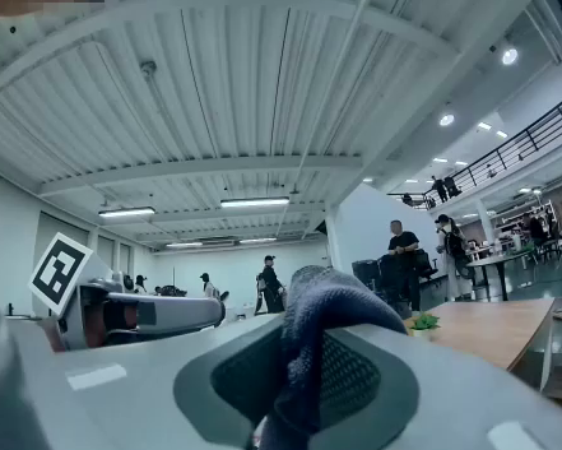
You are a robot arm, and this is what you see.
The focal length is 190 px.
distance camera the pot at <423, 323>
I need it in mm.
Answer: 856 mm
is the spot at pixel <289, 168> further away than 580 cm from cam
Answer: no
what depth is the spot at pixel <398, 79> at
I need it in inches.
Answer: 55.9 in
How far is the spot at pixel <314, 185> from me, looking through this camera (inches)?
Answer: 146.2 in
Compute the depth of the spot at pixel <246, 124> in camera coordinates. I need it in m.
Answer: 2.023 m
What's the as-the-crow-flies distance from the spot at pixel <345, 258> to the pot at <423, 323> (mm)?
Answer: 3414 mm
